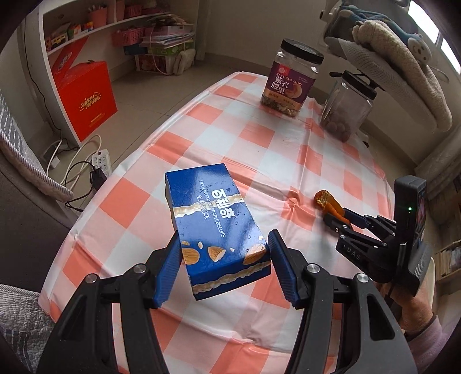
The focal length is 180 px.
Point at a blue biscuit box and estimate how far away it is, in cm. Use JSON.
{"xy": [226, 255], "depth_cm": 10.2}
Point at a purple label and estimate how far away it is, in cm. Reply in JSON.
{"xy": [288, 87], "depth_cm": 31.3}
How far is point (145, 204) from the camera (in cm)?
21.6
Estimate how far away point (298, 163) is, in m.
0.293
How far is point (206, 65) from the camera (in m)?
1.075
